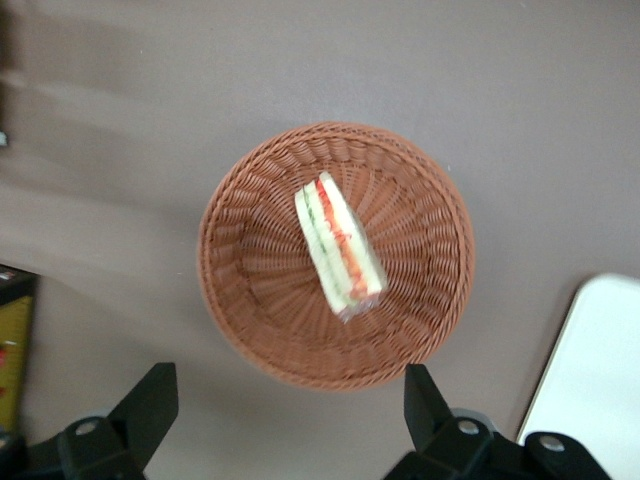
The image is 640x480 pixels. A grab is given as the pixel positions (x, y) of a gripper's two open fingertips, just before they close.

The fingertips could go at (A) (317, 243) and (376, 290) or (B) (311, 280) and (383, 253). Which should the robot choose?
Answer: B

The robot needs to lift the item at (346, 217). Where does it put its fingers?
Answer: [[305, 277], [390, 256]]

